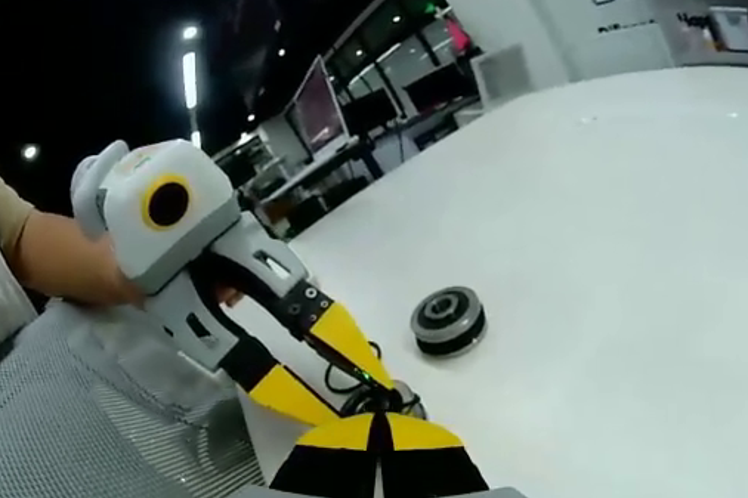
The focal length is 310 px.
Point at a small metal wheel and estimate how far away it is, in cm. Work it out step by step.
Position in the image: (450, 319)
Endpoints: (414, 334), (484, 311)
Size in pixels = √((484 − 414)² + (334 − 311)²) = 74 px
Physical size ≈ 4.0 cm
Distance = focal length × physical size / size in pixels = 310 × 4.0 / 74 = 16.8 cm
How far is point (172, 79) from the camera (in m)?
2.270
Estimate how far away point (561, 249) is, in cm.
19.0
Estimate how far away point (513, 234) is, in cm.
23.7
